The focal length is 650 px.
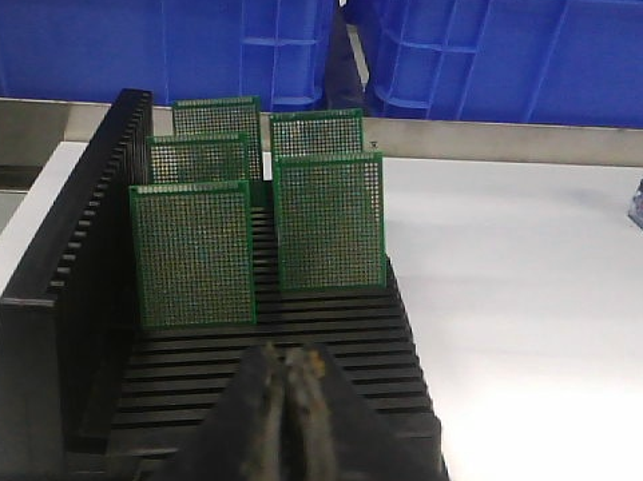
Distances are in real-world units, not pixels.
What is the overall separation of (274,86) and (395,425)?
37.1 cm

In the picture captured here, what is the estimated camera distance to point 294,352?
0.118 meters

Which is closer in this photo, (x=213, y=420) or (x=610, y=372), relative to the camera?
(x=213, y=420)

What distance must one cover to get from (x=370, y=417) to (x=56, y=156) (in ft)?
1.685

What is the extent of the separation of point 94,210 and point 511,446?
0.755 ft

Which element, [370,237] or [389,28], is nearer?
[370,237]

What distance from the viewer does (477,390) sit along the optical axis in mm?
359

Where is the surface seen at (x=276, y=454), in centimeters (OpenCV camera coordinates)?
(-0.7, 3.2, 9.7)

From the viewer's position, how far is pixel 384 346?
328 mm

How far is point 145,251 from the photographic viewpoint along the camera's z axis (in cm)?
33.0

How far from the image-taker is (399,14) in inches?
21.98

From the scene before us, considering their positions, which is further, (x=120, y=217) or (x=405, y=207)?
(x=405, y=207)

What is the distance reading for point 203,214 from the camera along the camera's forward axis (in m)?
0.329

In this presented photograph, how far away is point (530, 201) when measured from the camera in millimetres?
563

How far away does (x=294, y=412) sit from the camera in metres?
0.105

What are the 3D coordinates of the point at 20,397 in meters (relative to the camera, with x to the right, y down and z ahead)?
(-0.119, 0.062, 0.255)

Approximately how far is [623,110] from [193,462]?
63.9 cm
